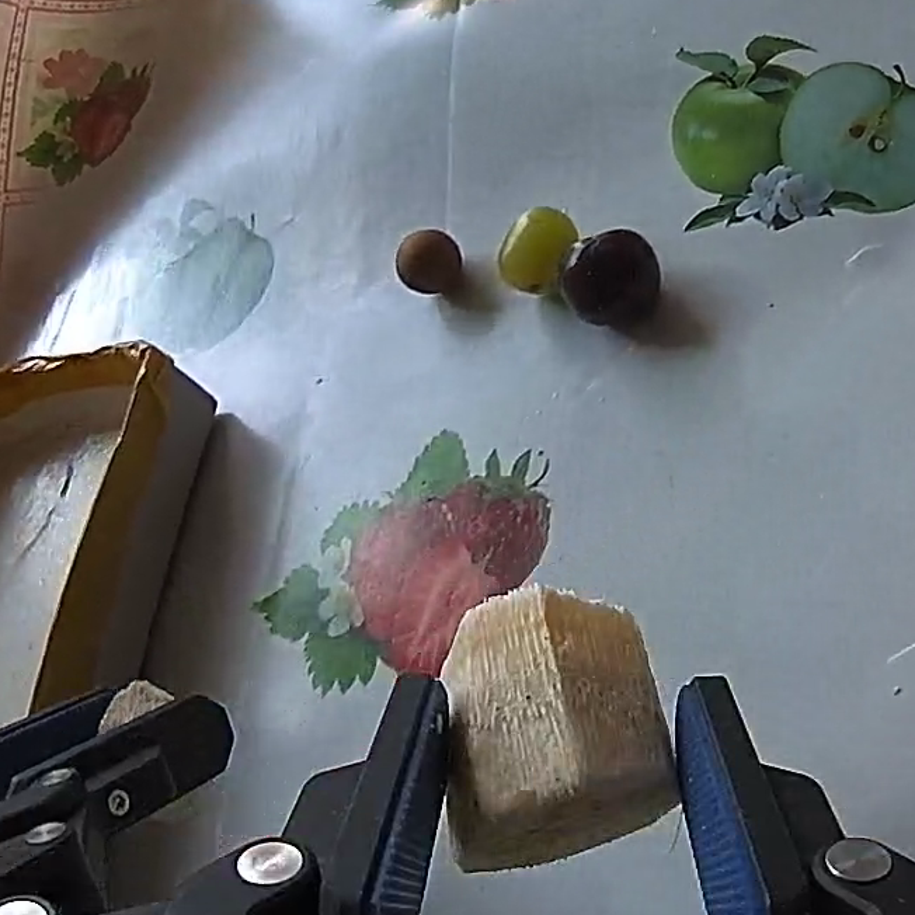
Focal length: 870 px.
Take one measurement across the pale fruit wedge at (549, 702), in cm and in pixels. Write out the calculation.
True size ≈ 3.9 cm
Endpoints: (533, 585), (570, 856)
Size in pixels = √((570 − 533)² + (856 − 585)²) = 274 px
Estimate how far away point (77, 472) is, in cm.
32.2
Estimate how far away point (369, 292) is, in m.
0.29
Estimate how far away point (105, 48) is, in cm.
41.8
